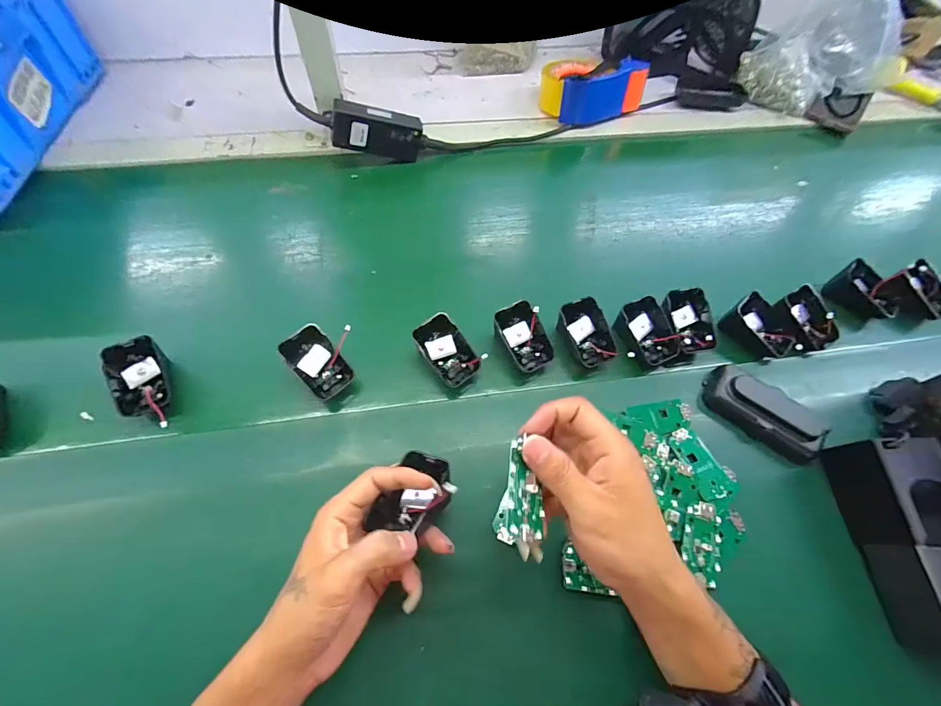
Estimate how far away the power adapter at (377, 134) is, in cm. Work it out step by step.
Endpoints: (332, 119), (422, 142)
True size ≈ 12.5 cm
Size in the image = √((422 - 332)² + (142 - 119)²) = 93 px
Focal length ≈ 400 px
Depth = focal length · true size / size in the image = 400 · 12.5 / 93 = 53.8 cm
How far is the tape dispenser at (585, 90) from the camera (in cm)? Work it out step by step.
Endpoints: (539, 92), (644, 90)
True size ≈ 16.4 cm
Size in the image = √((644 - 539)² + (92 - 90)²) = 105 px
Depth = focal length · true size / size in the image = 400 · 16.4 / 105 = 62.5 cm
